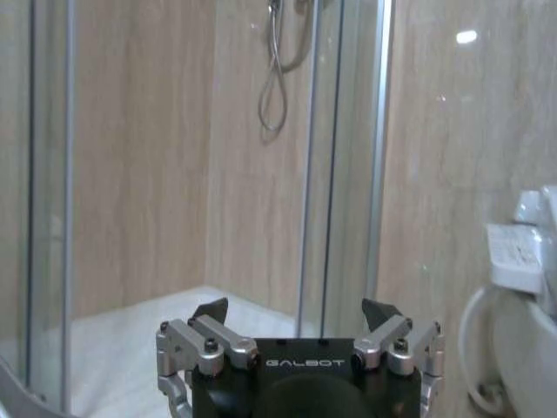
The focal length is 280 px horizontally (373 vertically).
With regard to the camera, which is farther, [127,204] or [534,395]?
[127,204]

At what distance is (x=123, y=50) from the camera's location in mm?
1049

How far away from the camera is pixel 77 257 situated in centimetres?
95.1

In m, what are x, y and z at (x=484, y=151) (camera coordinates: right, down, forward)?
(0.598, -0.141, 0.833)

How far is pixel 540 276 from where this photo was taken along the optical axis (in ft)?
1.371

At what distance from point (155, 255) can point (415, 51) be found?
1.147 m

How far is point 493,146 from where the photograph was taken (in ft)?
2.691

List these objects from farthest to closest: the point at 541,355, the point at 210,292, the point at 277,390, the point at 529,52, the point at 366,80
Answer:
the point at 210,292
the point at 366,80
the point at 529,52
the point at 541,355
the point at 277,390

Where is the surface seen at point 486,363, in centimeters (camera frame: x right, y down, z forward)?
(60.5, 33.0, 83.2)

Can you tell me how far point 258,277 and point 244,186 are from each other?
319 mm

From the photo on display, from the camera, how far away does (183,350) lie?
0.461 ft

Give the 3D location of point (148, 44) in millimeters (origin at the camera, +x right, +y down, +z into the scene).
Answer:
(-541, -514, 1125)

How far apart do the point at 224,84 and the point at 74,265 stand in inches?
33.56

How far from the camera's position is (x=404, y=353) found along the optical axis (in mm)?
126

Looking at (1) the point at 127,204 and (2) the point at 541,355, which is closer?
(2) the point at 541,355

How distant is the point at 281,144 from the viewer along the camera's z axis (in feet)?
3.994

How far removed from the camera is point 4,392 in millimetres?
702

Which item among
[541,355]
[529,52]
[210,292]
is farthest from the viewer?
[210,292]

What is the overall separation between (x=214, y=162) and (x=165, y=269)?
17.46 inches

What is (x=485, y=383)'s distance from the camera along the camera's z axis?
0.822 m

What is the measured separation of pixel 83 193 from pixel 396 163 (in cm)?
107.8

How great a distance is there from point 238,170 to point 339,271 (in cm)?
59.3

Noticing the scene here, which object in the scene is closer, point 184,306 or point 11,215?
point 11,215
